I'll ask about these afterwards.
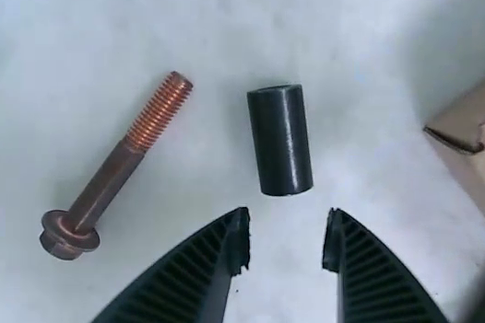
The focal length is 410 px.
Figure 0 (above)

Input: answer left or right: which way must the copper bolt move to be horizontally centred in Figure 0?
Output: right
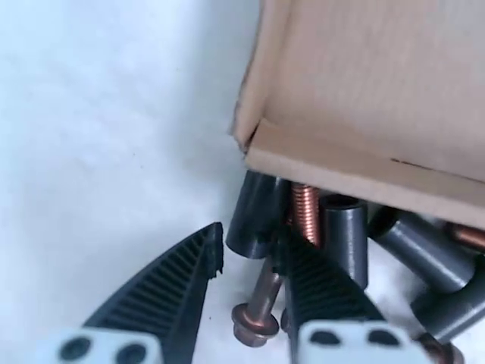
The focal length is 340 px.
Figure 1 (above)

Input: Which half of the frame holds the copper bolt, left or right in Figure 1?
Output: right
